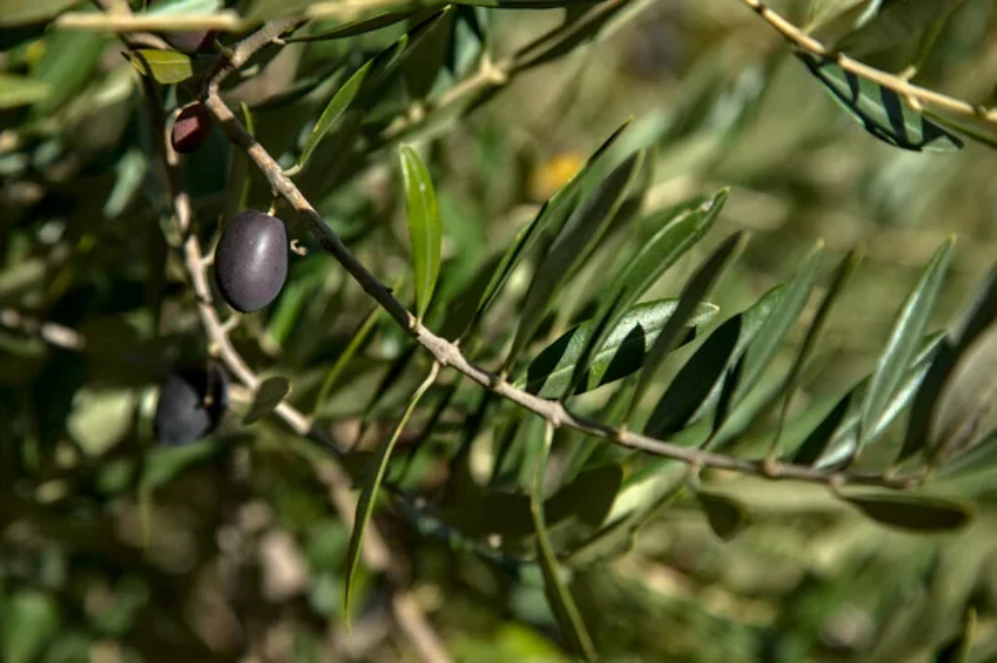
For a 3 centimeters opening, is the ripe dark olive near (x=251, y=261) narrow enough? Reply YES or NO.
YES

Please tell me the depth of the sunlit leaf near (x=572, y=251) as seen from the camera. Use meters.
Maybe 0.389 meters.

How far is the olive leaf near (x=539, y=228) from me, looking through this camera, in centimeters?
38.9 centimeters or so.

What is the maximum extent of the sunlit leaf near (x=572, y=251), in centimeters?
It's about 5.5 centimeters long.

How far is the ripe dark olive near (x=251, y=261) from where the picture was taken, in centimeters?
Looks like 36.4 centimeters.

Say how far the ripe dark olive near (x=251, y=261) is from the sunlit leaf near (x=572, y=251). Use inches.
Roughly 2.8 inches.

